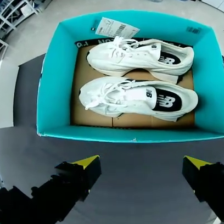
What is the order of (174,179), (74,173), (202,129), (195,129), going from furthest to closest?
(174,179) → (195,129) → (202,129) → (74,173)

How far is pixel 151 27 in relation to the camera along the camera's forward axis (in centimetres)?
23.5

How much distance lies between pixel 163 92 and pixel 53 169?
0.473 m

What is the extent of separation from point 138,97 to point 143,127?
0.378 feet

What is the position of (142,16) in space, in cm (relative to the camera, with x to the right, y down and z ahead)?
(5.3, -22.9, 20.0)

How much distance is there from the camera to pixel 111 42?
26.8 cm

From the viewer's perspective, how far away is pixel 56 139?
37.4 cm

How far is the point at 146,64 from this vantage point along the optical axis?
0.786 ft

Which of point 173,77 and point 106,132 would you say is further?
point 173,77

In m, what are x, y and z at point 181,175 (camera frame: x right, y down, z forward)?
(0.221, 0.216, 0.294)

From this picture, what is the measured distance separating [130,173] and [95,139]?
0.716 ft

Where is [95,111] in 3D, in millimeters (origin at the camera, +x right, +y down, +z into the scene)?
(-44, -2, 310)

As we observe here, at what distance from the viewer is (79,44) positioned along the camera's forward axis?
1.124 ft

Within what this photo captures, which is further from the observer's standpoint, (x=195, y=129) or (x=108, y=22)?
(x=195, y=129)

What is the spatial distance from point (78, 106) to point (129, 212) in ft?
1.409

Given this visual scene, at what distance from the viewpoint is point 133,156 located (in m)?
0.325

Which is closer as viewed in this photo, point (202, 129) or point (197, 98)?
point (197, 98)

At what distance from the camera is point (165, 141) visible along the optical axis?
6.43 inches

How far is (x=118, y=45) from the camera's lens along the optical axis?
0.830ft

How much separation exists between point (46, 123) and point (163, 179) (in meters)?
0.378

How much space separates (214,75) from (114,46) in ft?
0.838

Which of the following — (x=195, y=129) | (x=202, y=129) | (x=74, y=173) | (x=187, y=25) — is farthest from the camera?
(x=195, y=129)

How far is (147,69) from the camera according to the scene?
28.4cm
